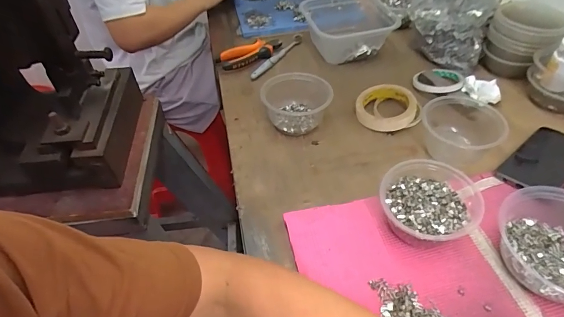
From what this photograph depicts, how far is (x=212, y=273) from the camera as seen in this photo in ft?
1.048

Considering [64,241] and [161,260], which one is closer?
[64,241]

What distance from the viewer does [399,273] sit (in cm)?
42.1

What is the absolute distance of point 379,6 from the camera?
2.660 ft

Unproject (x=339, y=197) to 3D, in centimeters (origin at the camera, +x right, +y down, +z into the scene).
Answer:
(8.4, 5.6, 52.4)

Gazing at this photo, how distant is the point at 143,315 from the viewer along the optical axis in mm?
267

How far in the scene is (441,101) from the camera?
1.800 feet

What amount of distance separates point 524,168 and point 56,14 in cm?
81.0

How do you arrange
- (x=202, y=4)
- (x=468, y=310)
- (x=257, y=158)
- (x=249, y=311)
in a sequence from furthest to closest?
(x=202, y=4), (x=257, y=158), (x=468, y=310), (x=249, y=311)

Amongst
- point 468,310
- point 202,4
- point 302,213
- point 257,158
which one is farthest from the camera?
point 202,4

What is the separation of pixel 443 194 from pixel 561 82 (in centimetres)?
32.1

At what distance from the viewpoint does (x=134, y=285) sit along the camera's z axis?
263 mm

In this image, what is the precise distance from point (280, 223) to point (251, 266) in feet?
0.466

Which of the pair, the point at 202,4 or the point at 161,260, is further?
the point at 202,4

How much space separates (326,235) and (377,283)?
0.084 metres

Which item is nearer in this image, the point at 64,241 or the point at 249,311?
the point at 64,241

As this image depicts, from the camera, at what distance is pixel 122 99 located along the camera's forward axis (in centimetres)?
63.0

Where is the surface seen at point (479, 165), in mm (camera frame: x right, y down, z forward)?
(298, 10, 543)

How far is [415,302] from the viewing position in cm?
38.7

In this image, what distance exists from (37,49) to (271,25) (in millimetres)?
488

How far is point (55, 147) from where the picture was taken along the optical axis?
1.727 feet

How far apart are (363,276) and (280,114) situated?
0.293 m

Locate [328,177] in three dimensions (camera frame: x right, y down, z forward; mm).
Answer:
(70, 29, 541)
